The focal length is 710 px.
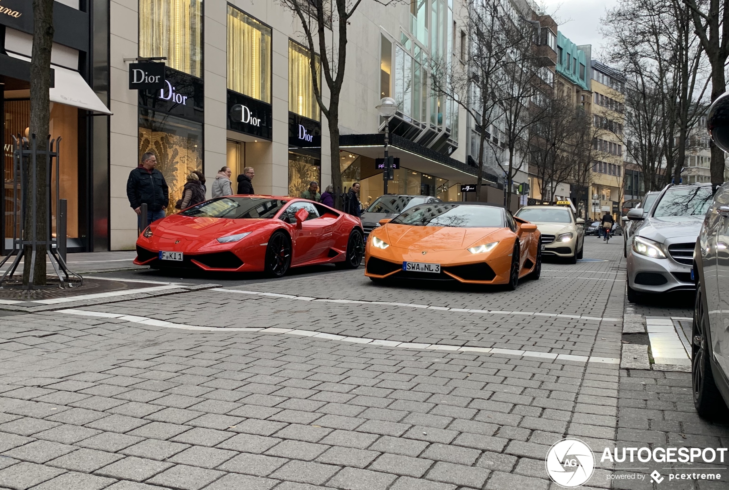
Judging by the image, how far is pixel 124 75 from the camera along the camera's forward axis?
1661 centimetres

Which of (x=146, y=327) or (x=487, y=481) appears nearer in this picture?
(x=487, y=481)

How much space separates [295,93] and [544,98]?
23049 mm

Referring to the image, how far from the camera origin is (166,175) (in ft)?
61.7

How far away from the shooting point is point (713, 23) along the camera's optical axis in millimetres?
17125

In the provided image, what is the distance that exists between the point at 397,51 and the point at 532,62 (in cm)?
728

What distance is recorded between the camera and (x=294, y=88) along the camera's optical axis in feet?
85.7

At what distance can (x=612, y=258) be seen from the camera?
21.1 metres

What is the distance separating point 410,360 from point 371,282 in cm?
556

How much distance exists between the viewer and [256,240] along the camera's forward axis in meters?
10.4

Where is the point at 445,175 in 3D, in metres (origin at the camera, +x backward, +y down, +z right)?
(-50.22, -4.95, 5.69)

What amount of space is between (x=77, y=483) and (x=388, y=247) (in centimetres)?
752

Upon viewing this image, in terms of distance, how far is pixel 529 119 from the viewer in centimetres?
4553

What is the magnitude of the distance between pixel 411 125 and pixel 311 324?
109ft

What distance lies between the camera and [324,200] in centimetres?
1847

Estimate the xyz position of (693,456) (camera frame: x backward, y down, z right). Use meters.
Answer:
(-3.09, 0.92, 1.43)

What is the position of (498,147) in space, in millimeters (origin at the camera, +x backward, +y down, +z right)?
(-50719, -6990, 9562)

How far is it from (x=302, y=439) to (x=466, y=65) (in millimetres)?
51115

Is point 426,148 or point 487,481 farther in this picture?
point 426,148

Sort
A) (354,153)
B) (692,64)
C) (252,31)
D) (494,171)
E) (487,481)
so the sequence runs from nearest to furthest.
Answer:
(487,481) < (252,31) < (692,64) < (354,153) < (494,171)

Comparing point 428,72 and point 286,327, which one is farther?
point 428,72

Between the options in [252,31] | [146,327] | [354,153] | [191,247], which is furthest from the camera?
[354,153]

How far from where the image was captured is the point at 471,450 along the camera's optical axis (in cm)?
316
